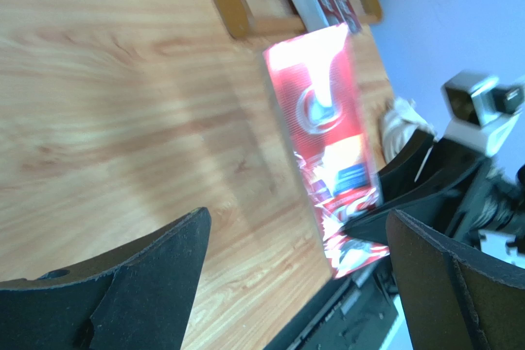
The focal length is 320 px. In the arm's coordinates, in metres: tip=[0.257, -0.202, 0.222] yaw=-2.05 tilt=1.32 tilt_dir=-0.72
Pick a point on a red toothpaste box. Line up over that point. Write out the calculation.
Red toothpaste box: at (308, 64)
Spot straight below the gripper: (146, 252)
Gap right in the image ≈ 0.022 m
Gap up in the image ≈ 0.109 m
Image right, in the arm's axes = (cos(yaw), sin(yaw)) = (cos(-2.05), sin(-2.05)) = (-0.461, -0.887)
Image up, in the arm's axes = (-sin(yaw), cos(yaw)) = (0.887, -0.461)
Move = gap right * image right + gap up * image up = 0.022 * (-0.461, -0.887) + 0.109 * (0.887, -0.461) = (0.087, -0.070) m
Goal = tip + move = (0.257, -0.202) + (0.087, -0.070) = (0.344, -0.272) m
Length of the move = sqrt(0.087^2 + (-0.070)^2) = 0.112 m
Lined up to begin with (within 0.02 m)? 0.112 >= 0.02, so no
